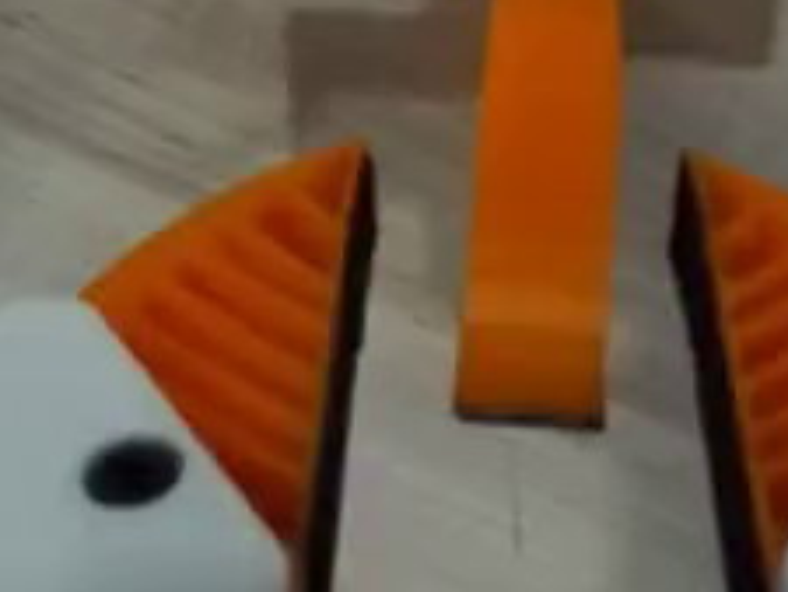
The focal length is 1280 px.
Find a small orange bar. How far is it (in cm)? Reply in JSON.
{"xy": [548, 141], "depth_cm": 17.6}
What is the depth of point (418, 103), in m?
0.248
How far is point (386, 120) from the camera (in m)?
0.250
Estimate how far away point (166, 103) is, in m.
0.250
